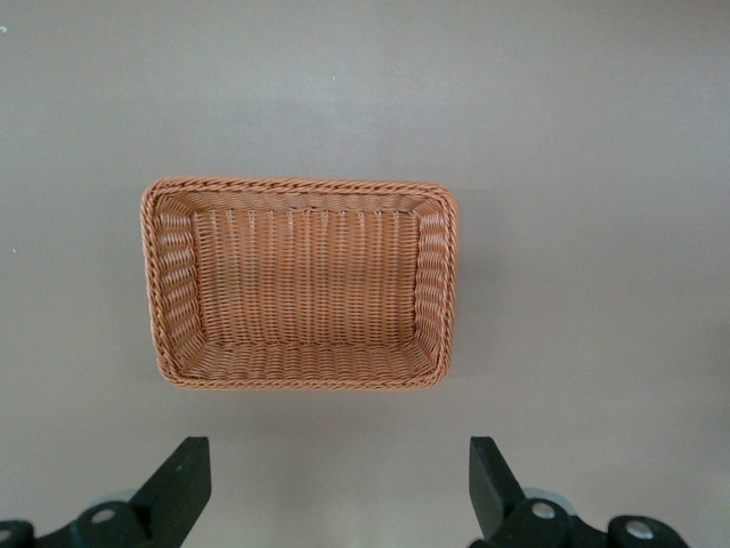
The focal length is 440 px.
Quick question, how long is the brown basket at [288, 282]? 0.341 metres
